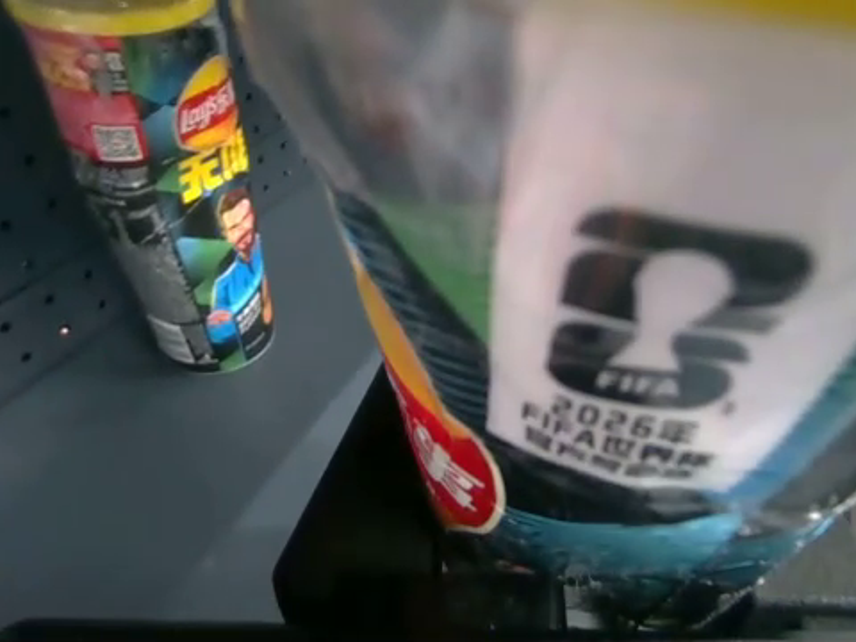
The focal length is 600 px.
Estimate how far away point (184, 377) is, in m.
0.35
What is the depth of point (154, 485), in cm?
30.3
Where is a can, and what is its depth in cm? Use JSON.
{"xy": [132, 59], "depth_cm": 22.4}
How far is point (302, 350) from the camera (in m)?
0.39
